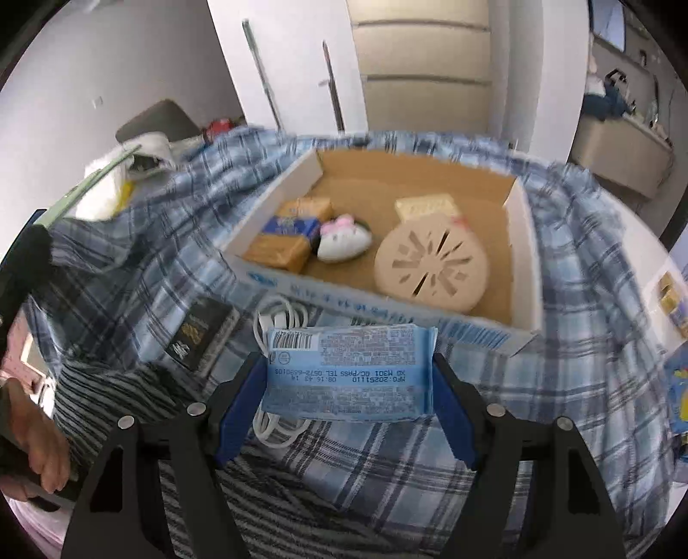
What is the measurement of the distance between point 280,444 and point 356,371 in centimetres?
9.5

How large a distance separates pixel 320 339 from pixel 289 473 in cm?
10.0

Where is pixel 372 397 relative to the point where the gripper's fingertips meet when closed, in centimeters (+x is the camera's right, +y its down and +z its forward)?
(1.1, 0.8, -3.0)

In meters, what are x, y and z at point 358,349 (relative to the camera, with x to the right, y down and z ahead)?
(0.006, 0.026, 0.107)

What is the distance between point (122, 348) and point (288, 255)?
0.218 meters

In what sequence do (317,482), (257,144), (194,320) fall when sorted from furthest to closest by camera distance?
(257,144)
(194,320)
(317,482)

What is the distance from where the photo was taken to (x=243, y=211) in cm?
31.0

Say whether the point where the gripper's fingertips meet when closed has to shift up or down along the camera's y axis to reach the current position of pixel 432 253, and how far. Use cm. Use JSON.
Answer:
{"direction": "up", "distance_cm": 6.1}

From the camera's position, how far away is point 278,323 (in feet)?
0.643

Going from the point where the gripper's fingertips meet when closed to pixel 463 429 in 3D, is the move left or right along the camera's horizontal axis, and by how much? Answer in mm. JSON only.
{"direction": "right", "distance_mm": 36}

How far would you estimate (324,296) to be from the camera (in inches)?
7.24

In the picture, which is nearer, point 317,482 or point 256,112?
point 317,482

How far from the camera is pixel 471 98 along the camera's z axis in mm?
750

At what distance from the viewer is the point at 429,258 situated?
0.581ft

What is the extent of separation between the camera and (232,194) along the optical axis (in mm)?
320

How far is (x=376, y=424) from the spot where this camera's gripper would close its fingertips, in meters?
0.059

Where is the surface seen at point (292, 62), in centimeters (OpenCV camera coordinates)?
(-30.3, -133.5, 112.5)

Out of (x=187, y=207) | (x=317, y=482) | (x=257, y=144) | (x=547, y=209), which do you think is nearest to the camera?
(x=317, y=482)

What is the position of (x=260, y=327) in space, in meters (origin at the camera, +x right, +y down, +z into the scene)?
(-0.065, 0.031, 0.199)

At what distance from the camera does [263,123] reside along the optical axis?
59.71 inches

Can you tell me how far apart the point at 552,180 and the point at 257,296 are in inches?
14.11

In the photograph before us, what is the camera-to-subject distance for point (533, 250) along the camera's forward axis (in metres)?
0.160

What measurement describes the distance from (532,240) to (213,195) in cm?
36.1

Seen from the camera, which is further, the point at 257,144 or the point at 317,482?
the point at 257,144

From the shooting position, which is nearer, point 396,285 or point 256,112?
point 396,285

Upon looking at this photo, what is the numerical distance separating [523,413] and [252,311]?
224mm

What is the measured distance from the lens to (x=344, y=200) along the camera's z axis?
28.2 centimetres
